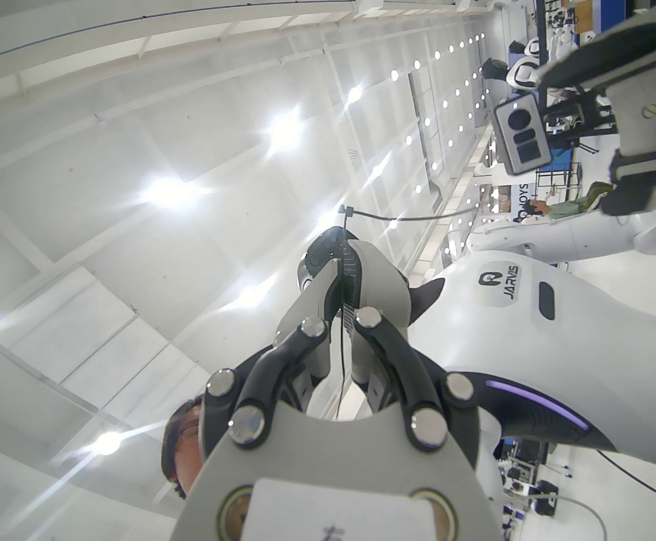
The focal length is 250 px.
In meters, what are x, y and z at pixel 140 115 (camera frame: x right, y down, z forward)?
(-2.584, -1.956, 3.131)

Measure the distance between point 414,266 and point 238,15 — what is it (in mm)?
5970

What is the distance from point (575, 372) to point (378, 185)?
5.891 m

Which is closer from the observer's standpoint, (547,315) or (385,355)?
(385,355)

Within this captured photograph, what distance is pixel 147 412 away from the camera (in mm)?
3528

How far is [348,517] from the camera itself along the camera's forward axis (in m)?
0.042

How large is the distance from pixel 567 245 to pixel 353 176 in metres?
5.008

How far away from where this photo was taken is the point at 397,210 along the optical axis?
6.389 meters

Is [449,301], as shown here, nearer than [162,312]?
Yes

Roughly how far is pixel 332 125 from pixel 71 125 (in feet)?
12.853

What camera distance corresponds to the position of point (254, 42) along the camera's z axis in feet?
12.273

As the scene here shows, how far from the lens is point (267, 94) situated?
13.093 feet

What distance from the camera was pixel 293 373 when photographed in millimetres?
76

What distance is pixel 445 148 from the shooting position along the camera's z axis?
7.356 metres

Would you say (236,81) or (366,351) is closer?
(366,351)

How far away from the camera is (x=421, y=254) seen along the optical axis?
21.416 feet

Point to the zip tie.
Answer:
[341,318]

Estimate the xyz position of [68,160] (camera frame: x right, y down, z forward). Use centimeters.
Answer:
(-329.8, -124.4, 279.1)
